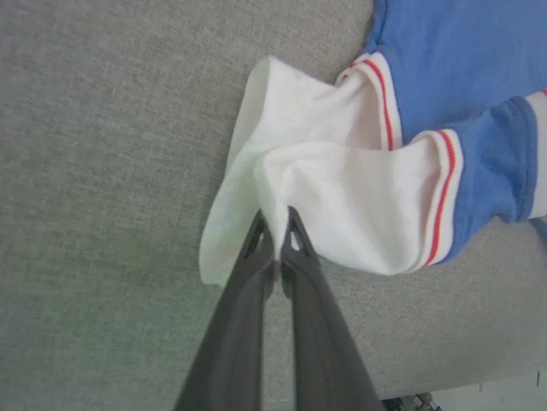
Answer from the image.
Q: Which is closer to where the photo was taken from, the spot at (502, 238) or the spot at (126, 377)?
A: The spot at (126, 377)
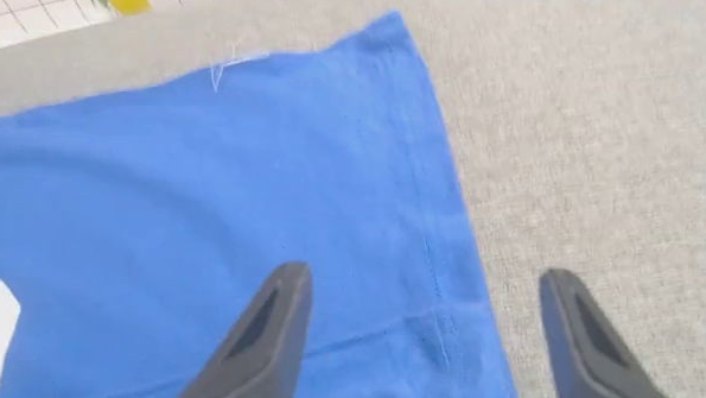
Q: Which is closer to where the photo was taken from, the spot at (353, 40) or the spot at (374, 244)?
A: The spot at (374, 244)
